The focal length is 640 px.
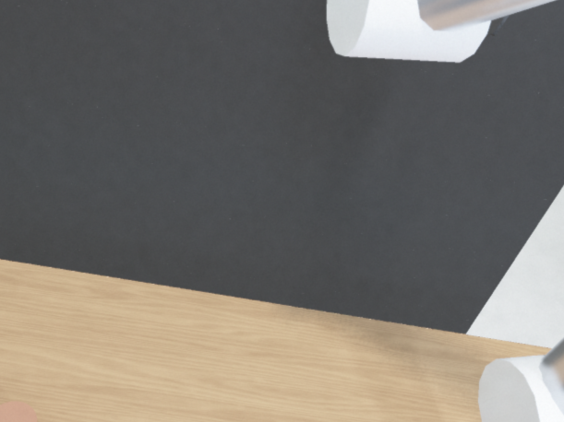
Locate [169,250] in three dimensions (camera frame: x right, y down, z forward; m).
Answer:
(-0.154, 0.054, 0.872)

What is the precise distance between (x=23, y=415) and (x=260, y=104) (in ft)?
1.281

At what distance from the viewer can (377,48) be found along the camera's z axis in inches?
13.02

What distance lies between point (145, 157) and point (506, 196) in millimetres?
436

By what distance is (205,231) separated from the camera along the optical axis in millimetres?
844

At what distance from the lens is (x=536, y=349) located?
0.665 meters

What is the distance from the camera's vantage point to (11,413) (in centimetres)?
47.9

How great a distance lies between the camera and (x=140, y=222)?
2.751 feet

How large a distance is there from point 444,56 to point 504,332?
137.3 cm

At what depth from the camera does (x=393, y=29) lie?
321 millimetres

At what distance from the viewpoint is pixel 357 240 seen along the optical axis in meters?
0.839

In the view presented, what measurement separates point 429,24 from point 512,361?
0.213m

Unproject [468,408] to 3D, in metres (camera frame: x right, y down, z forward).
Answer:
(0.174, 0.184, 0.598)

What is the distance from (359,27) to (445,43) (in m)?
0.049

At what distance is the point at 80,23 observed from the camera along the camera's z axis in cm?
64.7

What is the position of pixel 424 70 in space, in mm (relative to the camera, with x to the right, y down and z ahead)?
(147, -145, 663)

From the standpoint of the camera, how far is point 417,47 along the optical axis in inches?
13.18
